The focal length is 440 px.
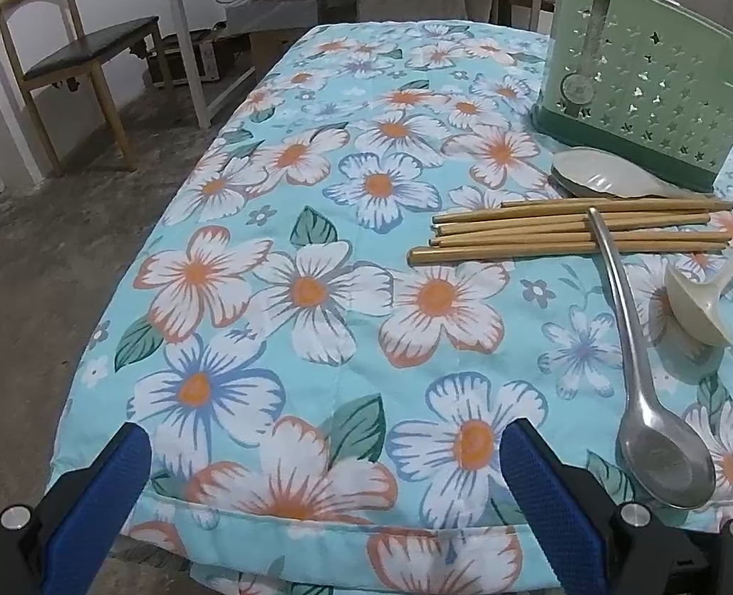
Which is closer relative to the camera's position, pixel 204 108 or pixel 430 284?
pixel 430 284

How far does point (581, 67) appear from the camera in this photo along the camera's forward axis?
248mm

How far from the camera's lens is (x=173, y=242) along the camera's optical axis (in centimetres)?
21.4

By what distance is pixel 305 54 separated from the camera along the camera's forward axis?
40.7 centimetres

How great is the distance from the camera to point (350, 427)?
0.493 ft

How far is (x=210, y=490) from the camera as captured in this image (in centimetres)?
13.7

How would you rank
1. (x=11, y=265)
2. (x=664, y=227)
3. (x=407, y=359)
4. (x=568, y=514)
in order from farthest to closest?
(x=11, y=265), (x=664, y=227), (x=407, y=359), (x=568, y=514)

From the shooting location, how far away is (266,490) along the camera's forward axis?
13.8 cm

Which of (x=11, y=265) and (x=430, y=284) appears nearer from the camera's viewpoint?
(x=430, y=284)

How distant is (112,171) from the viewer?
3.838ft

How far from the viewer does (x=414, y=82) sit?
33.1 cm

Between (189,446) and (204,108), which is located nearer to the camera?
(189,446)

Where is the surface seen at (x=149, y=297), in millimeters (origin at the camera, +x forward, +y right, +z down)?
(193, -104, -1)

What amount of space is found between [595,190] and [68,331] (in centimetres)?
93.0

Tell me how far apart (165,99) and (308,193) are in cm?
170.2

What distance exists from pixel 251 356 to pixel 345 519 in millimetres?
73

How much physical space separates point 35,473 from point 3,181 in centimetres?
119.0

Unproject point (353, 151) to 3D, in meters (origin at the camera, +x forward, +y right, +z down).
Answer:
(0.243, -0.006, -0.084)

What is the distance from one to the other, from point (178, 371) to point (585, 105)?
0.308 meters

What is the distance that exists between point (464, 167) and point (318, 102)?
13.4 centimetres

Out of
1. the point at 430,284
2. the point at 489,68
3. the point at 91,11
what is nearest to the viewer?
the point at 430,284

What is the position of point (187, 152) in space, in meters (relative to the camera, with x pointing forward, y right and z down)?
(1.208, -0.538, -0.448)

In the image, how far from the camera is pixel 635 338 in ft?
0.551
